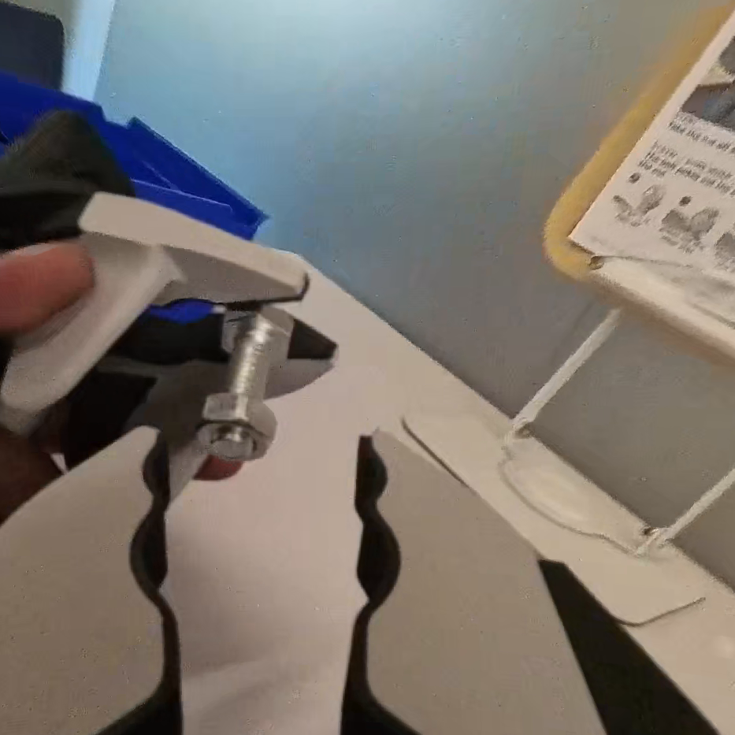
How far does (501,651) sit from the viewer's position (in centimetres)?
7.4

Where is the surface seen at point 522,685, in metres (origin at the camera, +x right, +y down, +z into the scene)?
(0.017, 0.036, 0.070)

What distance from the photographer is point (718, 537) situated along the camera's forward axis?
54.9 cm

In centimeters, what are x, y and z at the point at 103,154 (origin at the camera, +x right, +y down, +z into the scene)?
(-10.4, -8.0, 24.8)

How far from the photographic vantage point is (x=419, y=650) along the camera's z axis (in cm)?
7.3

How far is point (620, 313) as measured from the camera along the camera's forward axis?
1.829 ft

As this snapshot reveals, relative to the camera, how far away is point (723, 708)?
365mm

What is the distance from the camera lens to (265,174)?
0.93 meters

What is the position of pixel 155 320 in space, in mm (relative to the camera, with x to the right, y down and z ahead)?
(-65, -13, 187)

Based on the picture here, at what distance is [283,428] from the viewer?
41.1 centimetres

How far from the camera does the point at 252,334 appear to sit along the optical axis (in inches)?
5.85

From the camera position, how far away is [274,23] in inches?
36.84
